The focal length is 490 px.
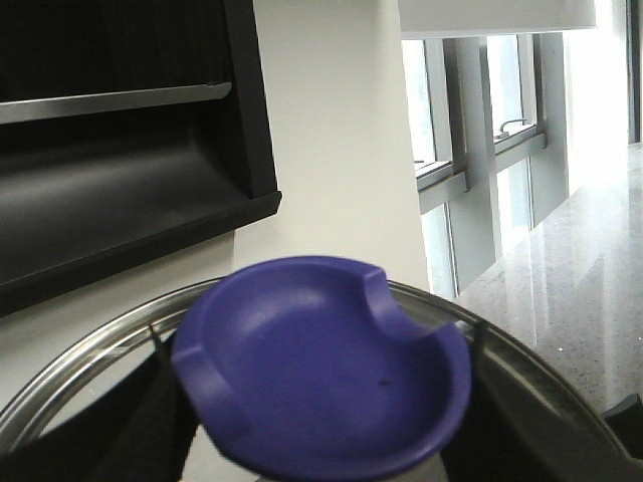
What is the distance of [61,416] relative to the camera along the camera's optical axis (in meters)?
0.073

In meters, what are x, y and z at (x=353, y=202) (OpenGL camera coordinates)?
(0.045, 0.027, -0.709)

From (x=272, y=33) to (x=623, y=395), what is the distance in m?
0.617

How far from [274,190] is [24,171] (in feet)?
0.697

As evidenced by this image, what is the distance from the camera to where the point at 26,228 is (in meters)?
0.335

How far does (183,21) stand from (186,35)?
0.011 metres

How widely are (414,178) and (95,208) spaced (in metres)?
0.573

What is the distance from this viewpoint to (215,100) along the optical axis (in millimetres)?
449

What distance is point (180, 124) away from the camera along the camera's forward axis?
458mm

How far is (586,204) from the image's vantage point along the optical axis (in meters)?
1.463

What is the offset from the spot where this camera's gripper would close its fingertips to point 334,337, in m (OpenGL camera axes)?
(0.003, 0.005, -0.001)

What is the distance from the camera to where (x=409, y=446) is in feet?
0.305

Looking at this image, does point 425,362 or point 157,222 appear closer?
point 425,362

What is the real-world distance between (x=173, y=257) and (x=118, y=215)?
10.4 centimetres

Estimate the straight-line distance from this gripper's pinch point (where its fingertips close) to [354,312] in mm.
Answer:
14

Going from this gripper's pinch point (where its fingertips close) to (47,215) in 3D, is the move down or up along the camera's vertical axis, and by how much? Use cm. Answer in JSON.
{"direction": "up", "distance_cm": 3.7}

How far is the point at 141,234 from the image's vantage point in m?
0.387

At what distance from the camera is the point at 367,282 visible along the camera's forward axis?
124 mm

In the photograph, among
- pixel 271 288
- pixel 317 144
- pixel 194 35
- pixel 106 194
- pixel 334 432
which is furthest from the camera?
pixel 317 144

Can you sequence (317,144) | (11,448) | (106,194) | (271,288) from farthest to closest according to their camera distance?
(317,144) > (106,194) > (271,288) > (11,448)

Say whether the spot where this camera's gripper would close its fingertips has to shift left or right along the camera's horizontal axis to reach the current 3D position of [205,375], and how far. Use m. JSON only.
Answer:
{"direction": "left", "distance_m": 0.022}

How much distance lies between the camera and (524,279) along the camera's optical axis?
39.37 inches

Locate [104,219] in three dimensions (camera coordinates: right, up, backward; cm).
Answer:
(-16.4, 0.1, -37.6)

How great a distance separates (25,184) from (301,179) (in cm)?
33.0

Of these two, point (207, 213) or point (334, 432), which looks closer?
point (334, 432)

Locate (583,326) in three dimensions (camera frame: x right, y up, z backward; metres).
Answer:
(0.416, -0.169, -0.797)

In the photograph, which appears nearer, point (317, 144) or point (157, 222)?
point (157, 222)
